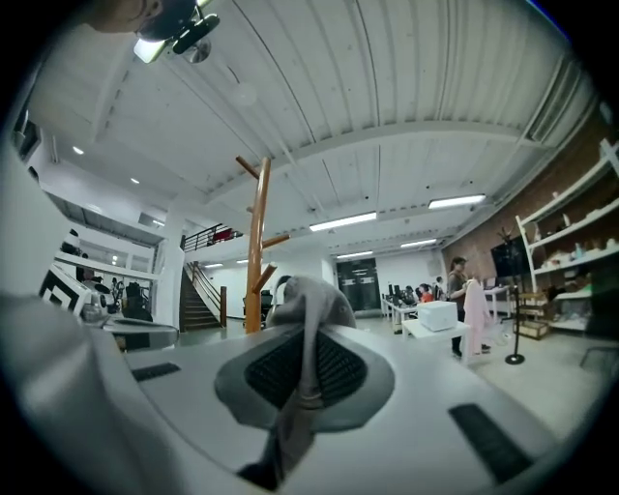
- depth of the stand at (x=257, y=251): 0.3 m
- depth of the spot at pixel (x=328, y=123): 1.2 m
- depth of the spot at pixel (x=204, y=263): 4.6 m
- depth of the spot at pixel (x=224, y=268): 4.8 m
- depth of the spot at pixel (x=303, y=121): 1.2 m
- depth of the spot at pixel (x=244, y=151): 1.5 m
- the spot at pixel (x=343, y=198) distance to camera: 2.5 m
